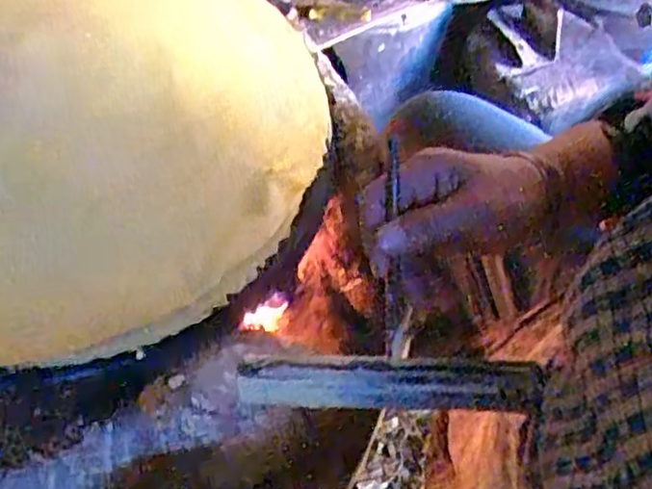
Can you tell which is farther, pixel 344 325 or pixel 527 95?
pixel 527 95

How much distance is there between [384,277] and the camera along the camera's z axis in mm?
703

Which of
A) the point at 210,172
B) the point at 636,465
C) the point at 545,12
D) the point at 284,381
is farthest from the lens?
the point at 545,12

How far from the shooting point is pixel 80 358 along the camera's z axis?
0.499 m

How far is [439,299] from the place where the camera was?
69.8cm

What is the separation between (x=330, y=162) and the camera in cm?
67.2

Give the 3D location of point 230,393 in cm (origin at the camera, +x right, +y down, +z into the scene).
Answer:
(-7.7, 12.0, 54.0)

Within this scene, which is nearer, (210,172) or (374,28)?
(210,172)

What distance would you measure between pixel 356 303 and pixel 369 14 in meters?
0.451

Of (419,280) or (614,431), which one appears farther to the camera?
(419,280)

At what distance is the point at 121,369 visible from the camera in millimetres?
510

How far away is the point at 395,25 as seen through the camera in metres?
0.987

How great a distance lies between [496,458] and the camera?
1.420ft

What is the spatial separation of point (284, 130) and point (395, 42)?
422 millimetres

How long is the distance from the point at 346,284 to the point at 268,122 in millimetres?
184

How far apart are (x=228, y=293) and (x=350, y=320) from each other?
185mm

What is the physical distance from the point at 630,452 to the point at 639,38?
91.4 cm

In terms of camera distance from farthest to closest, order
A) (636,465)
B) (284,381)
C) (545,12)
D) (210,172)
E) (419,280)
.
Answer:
1. (545,12)
2. (419,280)
3. (210,172)
4. (284,381)
5. (636,465)

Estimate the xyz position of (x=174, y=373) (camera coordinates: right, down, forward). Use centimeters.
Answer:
(-11.8, 10.1, 52.5)

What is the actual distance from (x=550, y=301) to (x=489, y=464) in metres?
0.182

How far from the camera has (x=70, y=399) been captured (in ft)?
1.646

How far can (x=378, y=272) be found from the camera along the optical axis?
701 mm

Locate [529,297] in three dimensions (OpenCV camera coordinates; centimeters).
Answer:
(17.6, 4.6, 58.3)
